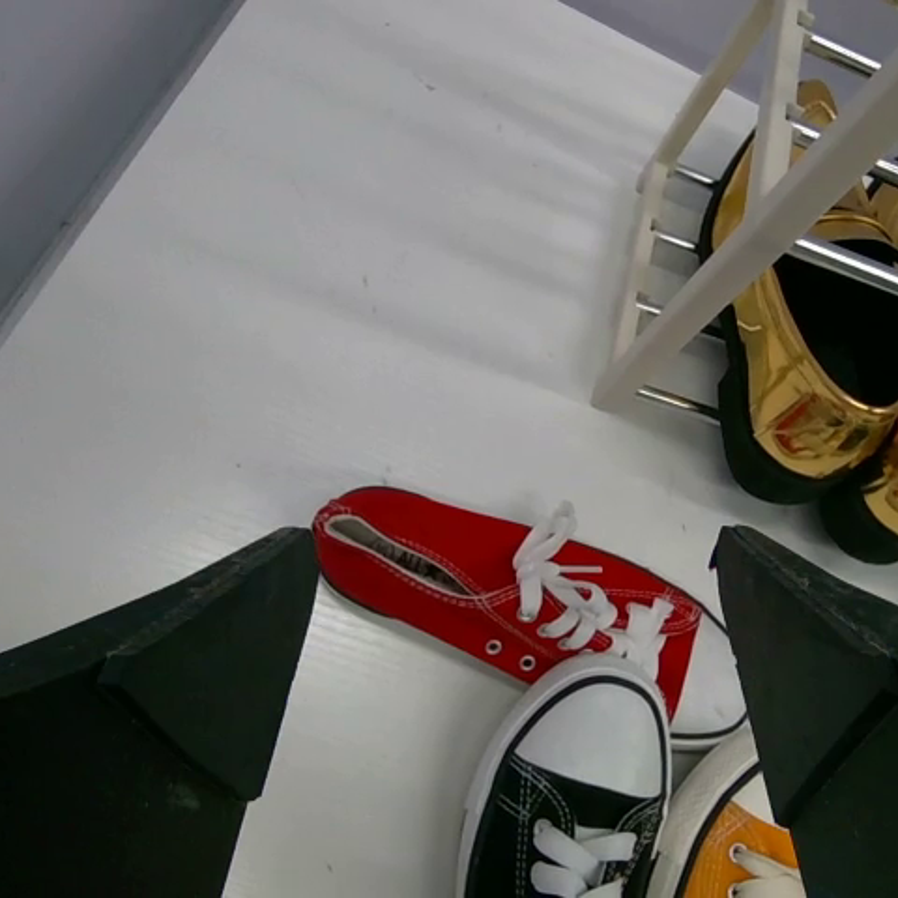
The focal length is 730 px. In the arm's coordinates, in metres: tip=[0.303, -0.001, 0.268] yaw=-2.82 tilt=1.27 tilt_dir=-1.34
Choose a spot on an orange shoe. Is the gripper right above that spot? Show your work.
Orange shoe: pixel (723, 850)
Spot straight below the gripper: (397, 661)
Error right in the image ≈ 0.155 m
Error up in the image ≈ -0.089 m
Image right, in the arm's axes = (cos(yaw), sin(yaw)) = (cos(-2.82), sin(-2.82)) = (-0.949, -0.316)
Image up, in the arm's axes = (-sin(yaw), cos(yaw)) = (0.316, -0.949)
Move = error right × image right + error up × image up = 0.155 × (-0.949, -0.316) + (-0.089) × (0.316, -0.949) = (-0.175, 0.035) m
Target = tip + move = (0.303, -0.001) + (-0.175, 0.035) = (0.128, 0.034) m
Distance to move = √((-0.175)² + 0.035²) = 0.178 m
Lined up (within 0.02 m)? 0.178 ≥ 0.02, so no
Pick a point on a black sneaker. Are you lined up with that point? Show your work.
Black sneaker: pixel (565, 805)
Spot straight below the gripper: (397, 661)
Error right in the image ≈ 0.071 m
Error up in the image ≈ -0.066 m
Image right, in the arm's axes = (cos(yaw), sin(yaw)) = (cos(-2.82), sin(-2.82)) = (-0.949, -0.316)
Image up, in the arm's axes = (-sin(yaw), cos(yaw)) = (0.316, -0.949)
Move = error right × image right + error up × image up = 0.071 × (-0.949, -0.316) + (-0.066) × (0.316, -0.949) = (-0.088, 0.040) m
Target = tip + move = (0.303, -0.001) + (-0.088, 0.040) = (0.215, 0.039) m
Distance to move = √((-0.088)² + 0.040²) = 0.097 m
Lined up (within 0.02 m)? 0.097 ≥ 0.02, so no
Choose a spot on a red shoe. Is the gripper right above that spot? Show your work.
Red shoe: pixel (477, 580)
Spot straight below the gripper: (397, 661)
Error right in the image ≈ 0.032 m
Error up in the image ≈ 0.034 m
Image right, in the arm's axes = (cos(yaw), sin(yaw)) = (cos(-2.82), sin(-2.82)) = (-0.949, -0.316)
Image up, in the arm's axes = (-sin(yaw), cos(yaw)) = (0.316, -0.949)
Move = error right × image right + error up × image up = 0.032 × (-0.949, -0.316) + 0.034 × (0.316, -0.949) = (-0.020, -0.042) m
Target = tip + move = (0.303, -0.001) + (-0.020, -0.042) = (0.283, -0.043) m
Distance to move = √((-0.020)² + (-0.042)²) = 0.047 m
Lined up (within 0.02 m)? 0.047 ≥ 0.02, so no
